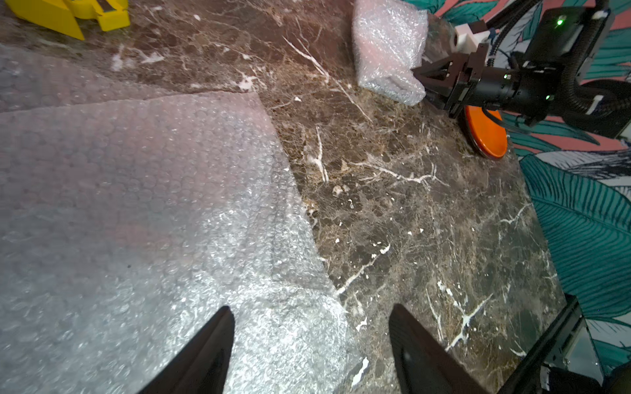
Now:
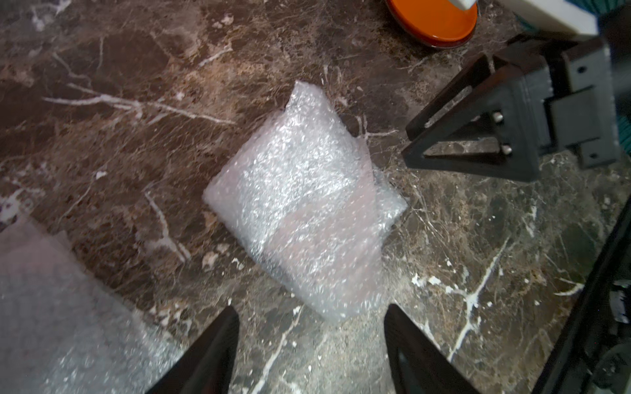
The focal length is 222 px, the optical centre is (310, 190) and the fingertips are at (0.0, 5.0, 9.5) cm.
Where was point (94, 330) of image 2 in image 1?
[271, 186]
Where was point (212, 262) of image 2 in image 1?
[338, 193]
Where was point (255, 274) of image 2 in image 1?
[358, 217]
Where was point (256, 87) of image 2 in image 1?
[387, 110]
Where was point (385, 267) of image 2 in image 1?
[425, 264]
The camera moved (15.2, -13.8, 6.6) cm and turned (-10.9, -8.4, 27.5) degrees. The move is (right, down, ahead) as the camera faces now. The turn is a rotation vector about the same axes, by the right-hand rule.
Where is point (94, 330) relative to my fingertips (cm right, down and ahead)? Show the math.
Match in image 1: (271, 186)
Lens distortion: small
Without the rotation = (271, 186) rotated by (10.9, 8.4, -27.5) degrees = (295, 156)
Shift in x = 295 - 94 = 201 px
Pixels from centre = 295 - 310 = -15 px
Depth = (focal length · move right - pixels from centre · move ahead) / shift = (222 · 15.2 - (-15) · 6.6) / 201 = (3374.4 - (-99)) / 201 = 3473.4 / 201 = 17.3 cm
Right of the camera ≈ -16.8 cm
Down from the camera ≈ 10.2 cm
From the fingertips = (right, down, depth) - fingertips = (-16.8, 10.2, 17.3) - (0.0, 5.0, 9.5) = (-16.8, 5.2, 7.8) cm
Would the fingertips close on that exact spot? no
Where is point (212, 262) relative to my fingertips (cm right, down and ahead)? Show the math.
Match in image 1: (338, 193)
Lens distortion: small
Without the rotation = (338, 193) rotated by (10.9, 8.4, -27.5) degrees = (360, 129)
Shift in x = 360 - 212 = 148 px
Pixels from centre = 360 - 310 = 50 px
Depth = (focal length · move right - pixels from centre · move ahead) / shift = (222 · 15.2 - 50 · 6.6) / 148 = (3374.4 - 330) / 148 = 3044.4 / 148 = 20.6 cm
Right of the camera ≈ -9.0 cm
Down from the camera ≈ 6.2 cm
From the fingertips = (right, down, depth) - fingertips = (-9.0, 6.2, 20.6) - (0.0, 5.0, 9.5) = (-9.0, 1.2, 11.1) cm
Would the fingertips close on that exact spot? no
